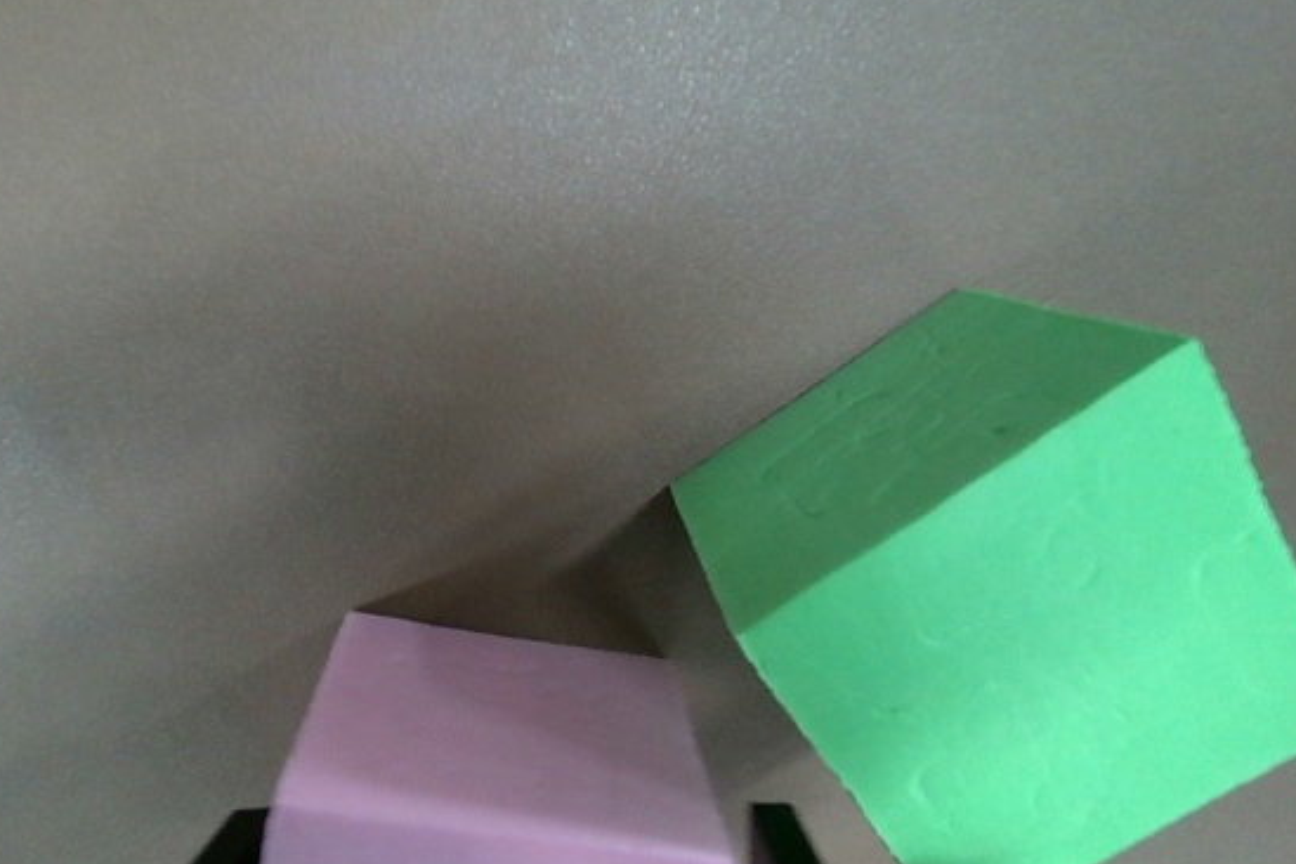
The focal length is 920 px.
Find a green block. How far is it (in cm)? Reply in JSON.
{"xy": [1002, 567], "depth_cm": 10.6}
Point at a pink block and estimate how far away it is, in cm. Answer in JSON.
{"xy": [499, 862], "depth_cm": 11.8}
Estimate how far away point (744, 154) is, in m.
0.14
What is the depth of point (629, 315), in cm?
15.3
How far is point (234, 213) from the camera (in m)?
0.14
